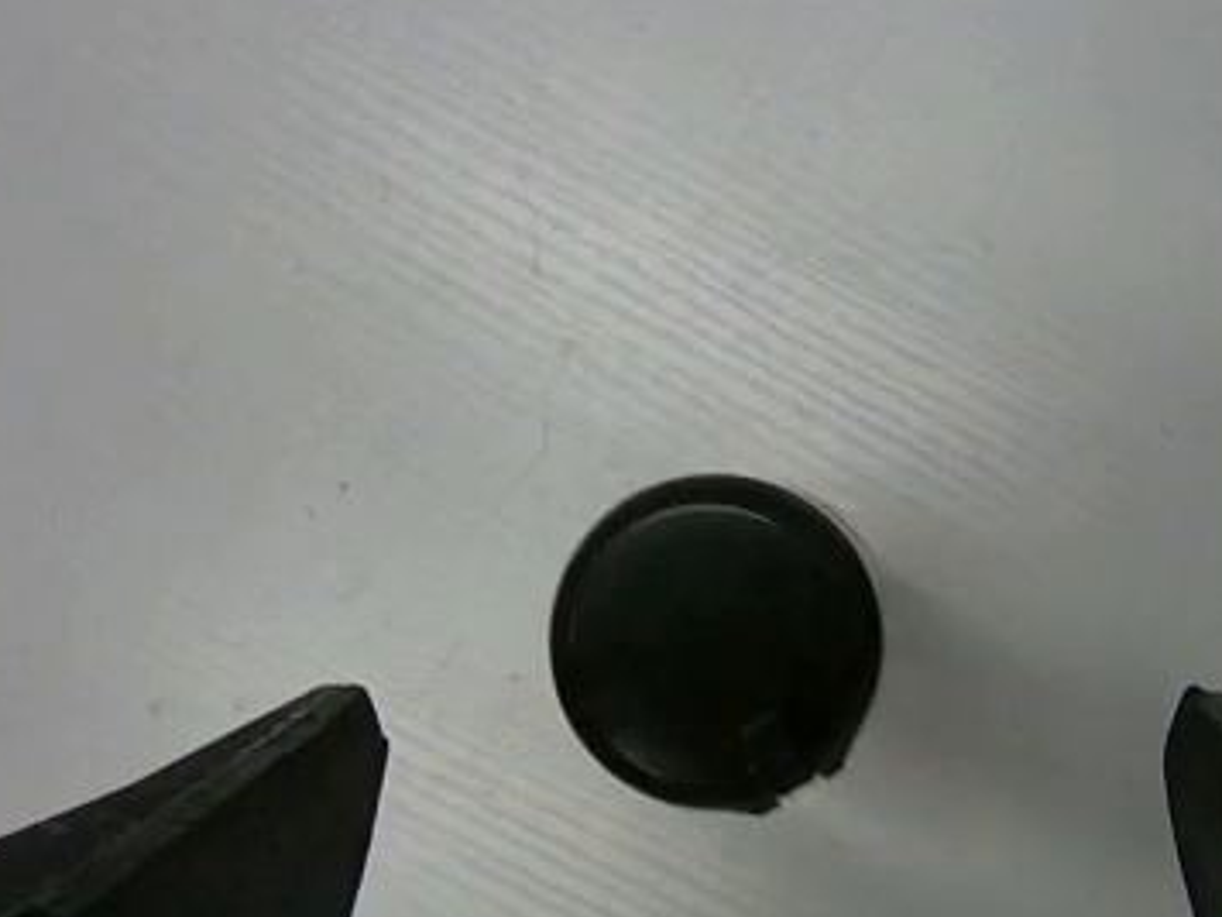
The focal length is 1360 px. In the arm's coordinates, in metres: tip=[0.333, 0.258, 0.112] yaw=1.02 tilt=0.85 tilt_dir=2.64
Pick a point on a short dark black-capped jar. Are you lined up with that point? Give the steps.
Short dark black-capped jar: at (719, 619)
Where the gripper would land, going straight down: (790, 659)
Gap right in the picture ≈ -0.011 m
Gap up in the picture ≈ 0.006 m
Picture right, in the arm's axes = (cos(yaw), sin(yaw)) = (cos(1.02), sin(1.02)) = (0.523, 0.852)
Picture up, in the arm's axes = (-sin(yaw), cos(yaw)) = (-0.852, 0.523)
Move = gap right · picture right + gap up · picture up = -0.011 · (0.523, 0.852) + 0.006 · (-0.852, 0.523) = (-0.011, -0.006) m
Goal = tip + move = (0.333, 0.258) + (-0.011, -0.006) = (0.322, 0.252) m
Distance to move = √((-0.011)² + (-0.006)²) = 0.013 m
Lined up (within 0.02 m)? 0.013 < 0.02, so yes
